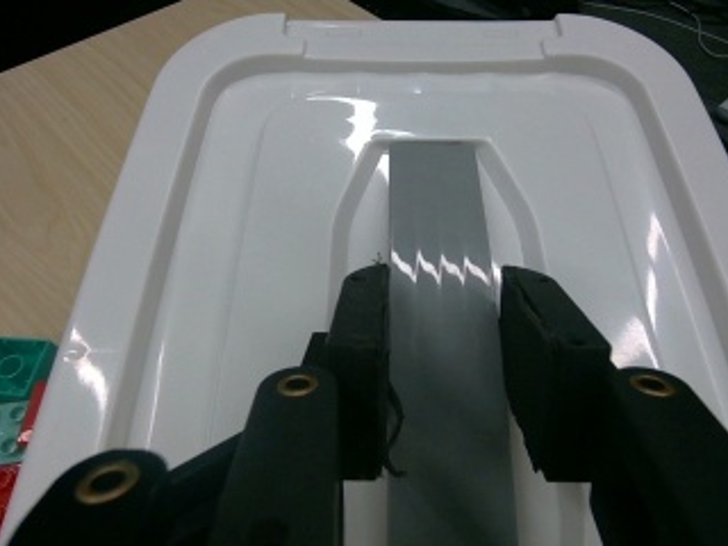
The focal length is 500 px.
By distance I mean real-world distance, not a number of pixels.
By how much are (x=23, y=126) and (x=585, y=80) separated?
0.426 m

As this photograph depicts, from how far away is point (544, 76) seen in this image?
170mm

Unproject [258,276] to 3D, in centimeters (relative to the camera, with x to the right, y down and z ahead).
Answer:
(-2.6, 0.1, 12.6)

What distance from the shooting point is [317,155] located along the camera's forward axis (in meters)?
0.153

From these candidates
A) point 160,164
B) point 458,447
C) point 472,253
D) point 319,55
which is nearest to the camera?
point 458,447

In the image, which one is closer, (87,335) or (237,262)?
(87,335)

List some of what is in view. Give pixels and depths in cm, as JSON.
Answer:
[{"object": "lid", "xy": [117, 340], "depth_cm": 10.3}]

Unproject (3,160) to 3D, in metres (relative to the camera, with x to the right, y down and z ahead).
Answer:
(-0.270, -0.085, 0.391)

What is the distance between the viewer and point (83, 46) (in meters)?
0.468

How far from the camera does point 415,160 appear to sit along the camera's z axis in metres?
0.135

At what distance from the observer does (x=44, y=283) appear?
0.332 m

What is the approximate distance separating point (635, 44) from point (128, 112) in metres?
0.388

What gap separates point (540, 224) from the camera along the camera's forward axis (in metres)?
0.138

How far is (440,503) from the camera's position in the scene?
8.2 cm

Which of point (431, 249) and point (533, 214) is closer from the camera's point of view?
point (431, 249)

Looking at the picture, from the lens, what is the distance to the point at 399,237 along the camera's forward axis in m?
0.115

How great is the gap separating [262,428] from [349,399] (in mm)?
18

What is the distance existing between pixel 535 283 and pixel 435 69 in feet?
0.345
